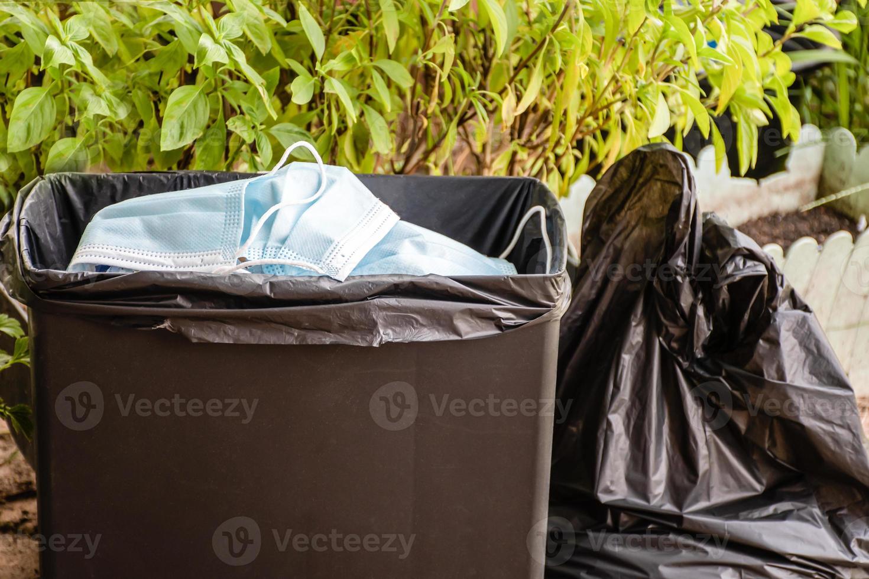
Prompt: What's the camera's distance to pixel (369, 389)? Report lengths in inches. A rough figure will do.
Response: Pixel (369, 389) sits about 23 inches away.

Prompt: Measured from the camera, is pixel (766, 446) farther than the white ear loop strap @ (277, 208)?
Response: yes

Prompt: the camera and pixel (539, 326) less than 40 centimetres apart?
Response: no

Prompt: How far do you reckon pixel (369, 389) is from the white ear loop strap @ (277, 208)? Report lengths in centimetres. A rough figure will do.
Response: Looks like 12 centimetres.

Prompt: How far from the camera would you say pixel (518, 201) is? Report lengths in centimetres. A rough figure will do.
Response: 73 centimetres, roughly.

